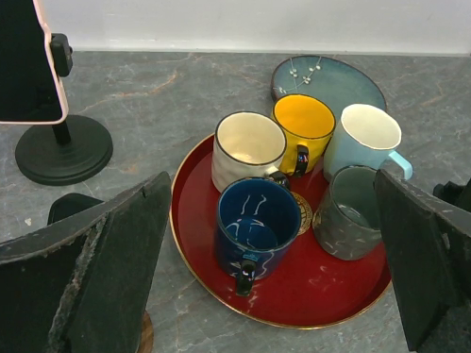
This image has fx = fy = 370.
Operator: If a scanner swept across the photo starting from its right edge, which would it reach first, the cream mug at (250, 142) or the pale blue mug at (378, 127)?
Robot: the pale blue mug
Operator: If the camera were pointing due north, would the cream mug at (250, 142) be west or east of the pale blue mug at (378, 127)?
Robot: west
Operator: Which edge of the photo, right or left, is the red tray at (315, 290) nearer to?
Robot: right
